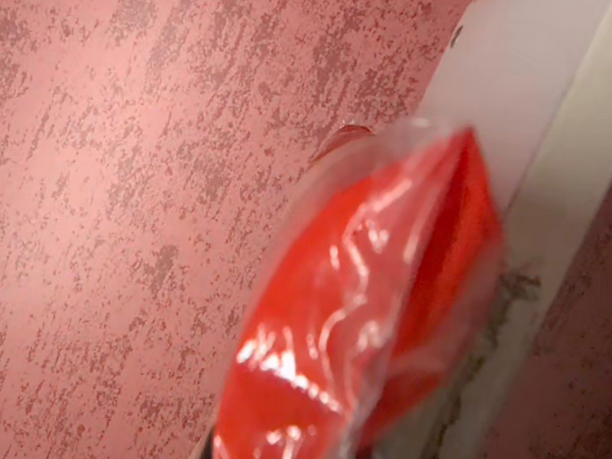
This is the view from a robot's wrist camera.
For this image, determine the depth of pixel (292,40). 431mm
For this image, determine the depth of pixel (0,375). 526mm
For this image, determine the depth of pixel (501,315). 128mm
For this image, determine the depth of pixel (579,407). 483mm
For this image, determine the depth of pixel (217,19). 432mm
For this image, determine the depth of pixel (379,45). 426mm
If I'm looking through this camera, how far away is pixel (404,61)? 427mm
